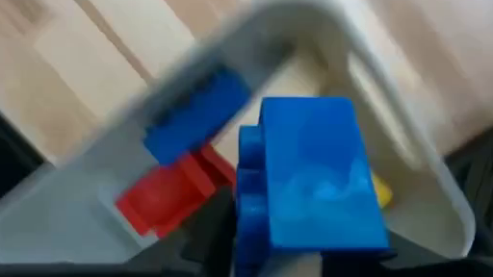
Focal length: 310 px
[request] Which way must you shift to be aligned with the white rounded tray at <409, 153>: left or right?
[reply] Right.
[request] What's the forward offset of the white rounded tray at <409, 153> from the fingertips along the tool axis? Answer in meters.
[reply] Roughly 0.091 meters.
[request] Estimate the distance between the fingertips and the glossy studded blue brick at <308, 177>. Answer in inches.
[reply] Roughly 1.9 inches.
